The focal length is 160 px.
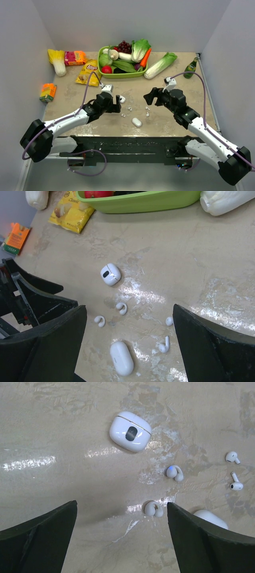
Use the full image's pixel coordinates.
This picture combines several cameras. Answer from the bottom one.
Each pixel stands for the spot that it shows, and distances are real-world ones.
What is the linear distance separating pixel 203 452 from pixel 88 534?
217 mm

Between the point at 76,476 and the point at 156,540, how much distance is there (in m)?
0.152

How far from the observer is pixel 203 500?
0.838 feet

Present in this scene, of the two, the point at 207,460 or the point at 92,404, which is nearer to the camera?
the point at 92,404

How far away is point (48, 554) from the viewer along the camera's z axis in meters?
0.094

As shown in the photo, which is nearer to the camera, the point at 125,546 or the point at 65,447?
the point at 65,447

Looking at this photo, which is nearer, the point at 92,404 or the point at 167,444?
the point at 92,404

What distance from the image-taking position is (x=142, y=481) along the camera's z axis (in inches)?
8.93

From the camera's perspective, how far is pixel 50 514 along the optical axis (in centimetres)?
10.0

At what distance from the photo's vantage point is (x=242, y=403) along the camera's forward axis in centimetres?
27.0

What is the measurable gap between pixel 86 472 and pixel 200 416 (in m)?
0.199

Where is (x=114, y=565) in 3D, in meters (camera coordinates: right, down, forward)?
(-0.022, 0.125, 0.220)

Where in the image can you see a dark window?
[130, 431]

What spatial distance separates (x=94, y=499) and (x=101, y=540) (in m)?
0.058

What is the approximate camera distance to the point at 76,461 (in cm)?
20.3

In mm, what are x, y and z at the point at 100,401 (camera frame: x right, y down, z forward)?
(-40, -104, 208)

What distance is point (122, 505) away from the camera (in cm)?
22.0

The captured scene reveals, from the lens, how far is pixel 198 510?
0.253 meters
